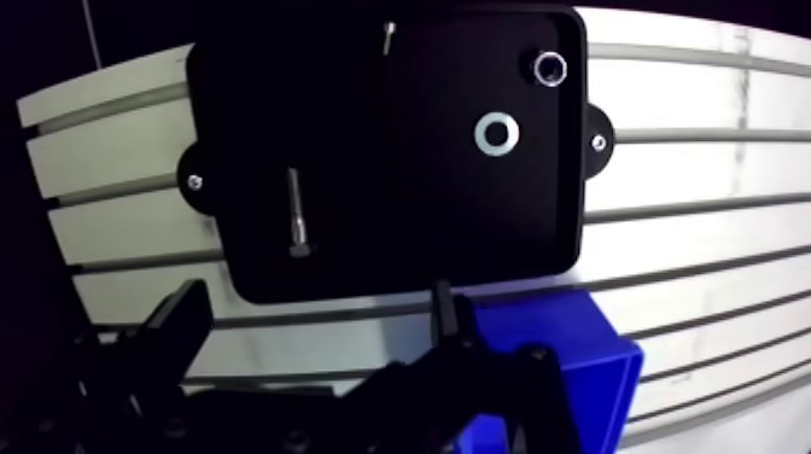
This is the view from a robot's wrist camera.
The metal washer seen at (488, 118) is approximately 1 inch in width.
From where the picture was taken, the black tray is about 9 inches away.
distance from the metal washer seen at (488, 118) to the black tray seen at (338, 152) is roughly 3 inches
